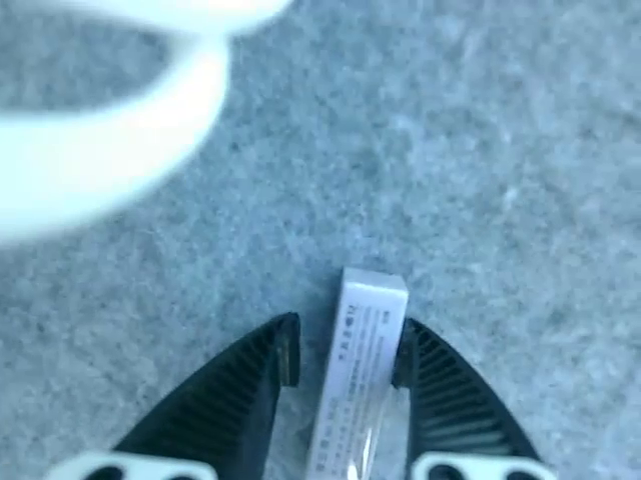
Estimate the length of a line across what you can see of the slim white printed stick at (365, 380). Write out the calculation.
Physical size ≈ 1.6 cm
Edge pixels: (325, 372), (391, 385)
Size in the image = √((391 - 325)² + (385 - 372)²) = 67 px
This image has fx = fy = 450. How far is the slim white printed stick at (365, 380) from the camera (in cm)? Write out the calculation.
Distance from the camera = focal length · physical size / size in the image = 450 · 1.6 / 67 = 10.7 cm
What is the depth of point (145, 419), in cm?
8.6
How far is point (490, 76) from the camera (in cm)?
11.0
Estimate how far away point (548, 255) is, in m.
0.116
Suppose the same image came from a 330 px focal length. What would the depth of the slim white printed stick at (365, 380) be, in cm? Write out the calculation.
Distance from the camera = focal length · physical size / size in the image = 330 · 1.6 / 67 = 7.9 cm
